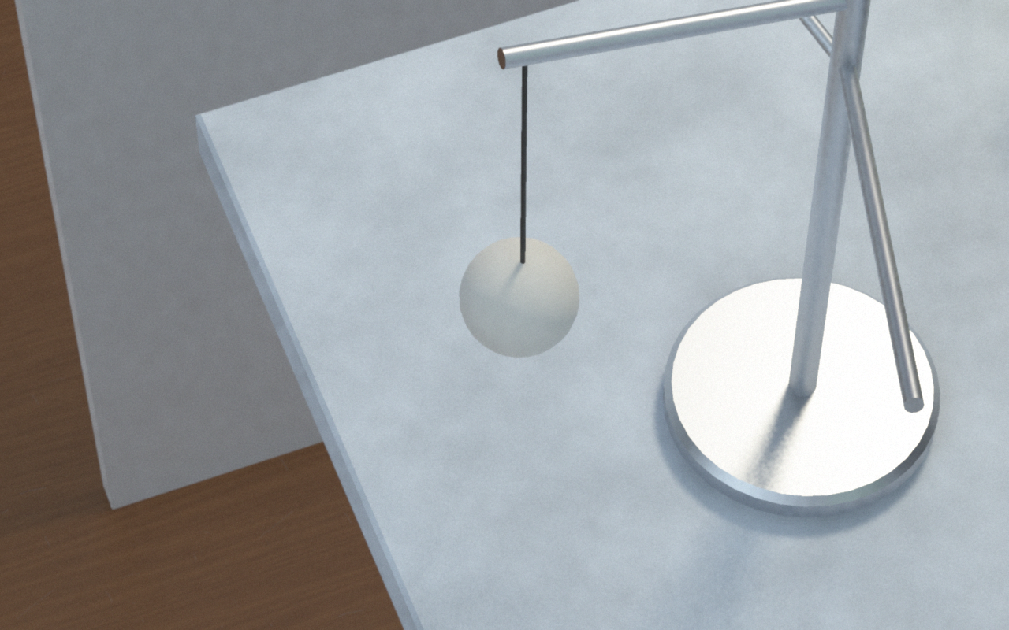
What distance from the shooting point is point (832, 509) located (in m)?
1.281

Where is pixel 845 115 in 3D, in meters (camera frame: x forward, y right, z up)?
(1.159, 0.118, 0.069)

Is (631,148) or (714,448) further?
(631,148)

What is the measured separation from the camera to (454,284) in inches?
53.18

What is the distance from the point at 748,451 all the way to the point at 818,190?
13.5 cm

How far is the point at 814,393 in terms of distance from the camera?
1304 mm

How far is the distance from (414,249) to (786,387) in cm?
16.6

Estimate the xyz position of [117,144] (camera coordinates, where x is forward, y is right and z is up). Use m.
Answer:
(1.956, -0.227, 0.100)

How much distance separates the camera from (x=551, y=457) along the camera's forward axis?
130.3cm

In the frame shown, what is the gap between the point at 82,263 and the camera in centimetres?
203.3

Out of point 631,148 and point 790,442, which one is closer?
point 790,442

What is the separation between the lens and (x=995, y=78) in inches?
55.62

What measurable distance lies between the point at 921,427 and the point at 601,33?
0.283 m

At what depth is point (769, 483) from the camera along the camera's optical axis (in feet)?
4.200

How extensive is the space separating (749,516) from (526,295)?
0.172m

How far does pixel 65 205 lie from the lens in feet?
6.503

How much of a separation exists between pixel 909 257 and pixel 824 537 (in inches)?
5.50

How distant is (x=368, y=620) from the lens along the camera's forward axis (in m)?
2.212

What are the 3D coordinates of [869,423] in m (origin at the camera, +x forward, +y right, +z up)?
(1.296, 0.141, -0.042)

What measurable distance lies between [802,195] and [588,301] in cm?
10.4
